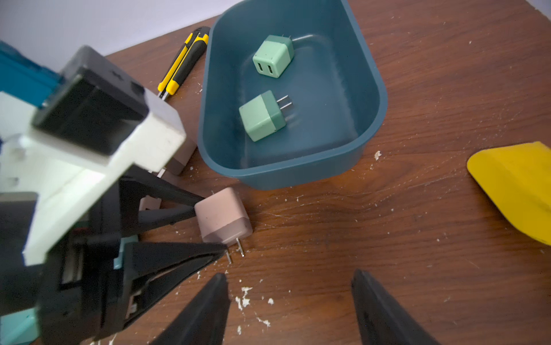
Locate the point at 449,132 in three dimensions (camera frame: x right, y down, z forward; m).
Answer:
(0.175, -0.040, 0.203)

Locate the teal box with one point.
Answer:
(297, 176)

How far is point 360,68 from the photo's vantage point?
0.639ft

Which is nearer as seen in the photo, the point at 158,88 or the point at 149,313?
the point at 149,313

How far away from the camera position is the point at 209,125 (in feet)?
0.63

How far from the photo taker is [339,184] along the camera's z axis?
20.6 centimetres

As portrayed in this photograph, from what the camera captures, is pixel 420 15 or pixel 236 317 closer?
pixel 236 317

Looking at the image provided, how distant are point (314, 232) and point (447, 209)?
120 mm

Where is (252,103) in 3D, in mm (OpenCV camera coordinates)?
(-38, -80, 235)

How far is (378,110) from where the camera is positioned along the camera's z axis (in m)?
0.15

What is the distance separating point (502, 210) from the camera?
0.15 m

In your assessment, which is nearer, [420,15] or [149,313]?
[149,313]

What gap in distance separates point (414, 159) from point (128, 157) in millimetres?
236

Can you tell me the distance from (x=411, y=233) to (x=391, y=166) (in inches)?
2.50

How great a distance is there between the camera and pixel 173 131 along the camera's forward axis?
0.10 meters

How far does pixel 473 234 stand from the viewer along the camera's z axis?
0.16 m

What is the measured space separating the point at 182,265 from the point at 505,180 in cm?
27.1

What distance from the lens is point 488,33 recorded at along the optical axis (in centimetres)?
25.0
